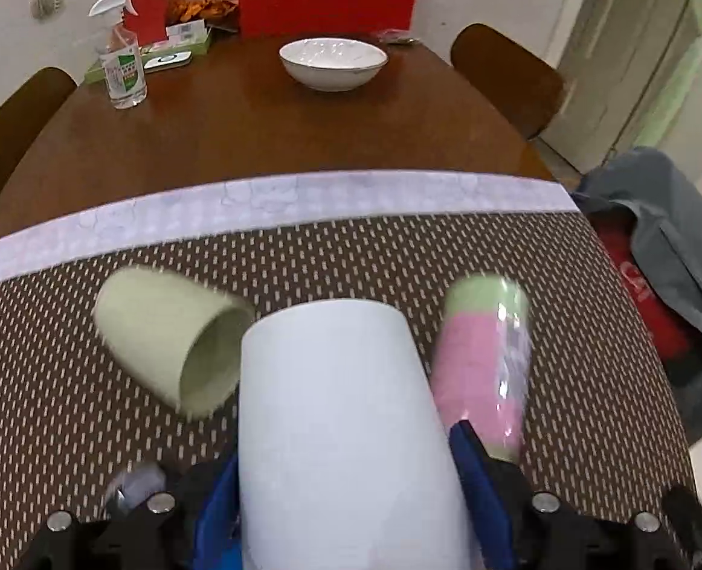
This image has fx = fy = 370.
For the spray bottle @ (125, 61) and the white cup @ (348, 474), how much farther from the camera is the first?
a. 0.36 metres
b. 0.57 metres
-> a
Camera-to-white bowl @ (333, 61) range?
a. 0.57 metres
b. 1.06 metres
-> a
Let me know the depth of the pale green cup @ (173, 339).
a. 0.39 metres
b. 0.19 metres
c. 0.27 metres
d. 0.55 metres
-> b
Which one is less deep in the scene, the point at (389, 150) or the point at (504, 340)?
a. the point at (504, 340)
b. the point at (389, 150)
-> a
